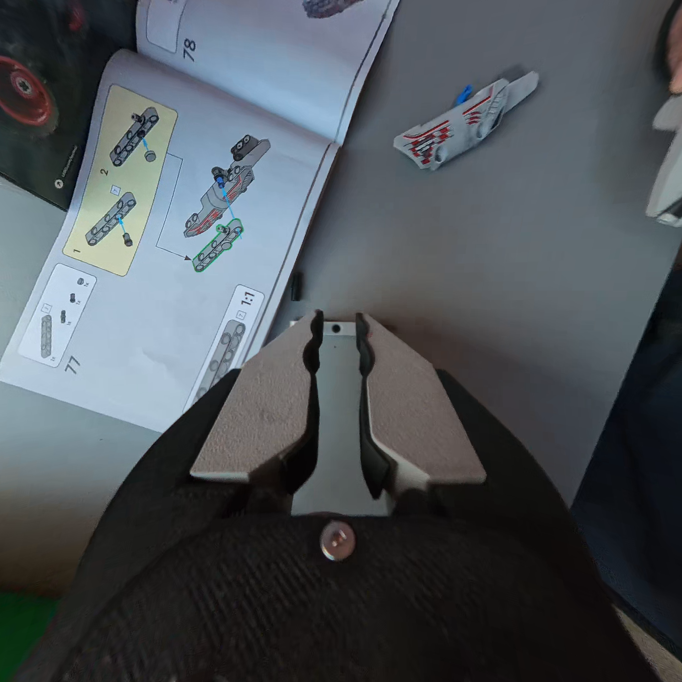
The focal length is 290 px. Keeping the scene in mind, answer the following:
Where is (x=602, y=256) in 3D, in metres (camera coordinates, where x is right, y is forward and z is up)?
(0.182, 0.199, 0.059)

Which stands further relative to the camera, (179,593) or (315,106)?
(315,106)

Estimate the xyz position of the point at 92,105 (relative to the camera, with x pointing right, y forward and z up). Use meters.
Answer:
(-0.131, 0.150, 0.124)

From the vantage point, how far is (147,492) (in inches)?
2.38

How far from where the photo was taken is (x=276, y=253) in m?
0.166

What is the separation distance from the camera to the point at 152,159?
156mm

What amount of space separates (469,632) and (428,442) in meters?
0.035

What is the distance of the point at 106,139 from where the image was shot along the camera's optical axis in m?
0.154

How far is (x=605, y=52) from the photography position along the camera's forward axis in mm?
201

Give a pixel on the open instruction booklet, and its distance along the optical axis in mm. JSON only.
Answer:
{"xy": [155, 332], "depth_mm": 162}

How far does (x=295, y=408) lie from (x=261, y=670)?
0.049 metres

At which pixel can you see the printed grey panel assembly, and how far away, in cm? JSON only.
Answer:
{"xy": [466, 122], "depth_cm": 17.4}

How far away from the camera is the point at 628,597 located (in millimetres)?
260

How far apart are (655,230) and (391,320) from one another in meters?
0.204

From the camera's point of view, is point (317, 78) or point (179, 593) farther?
point (317, 78)

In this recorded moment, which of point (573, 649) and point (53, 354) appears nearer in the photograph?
point (573, 649)

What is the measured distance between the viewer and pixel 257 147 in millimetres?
160

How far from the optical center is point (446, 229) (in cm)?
18.7

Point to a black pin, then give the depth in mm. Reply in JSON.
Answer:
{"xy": [296, 285], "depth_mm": 172}

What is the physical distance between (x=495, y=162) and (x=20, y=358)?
1.011 feet
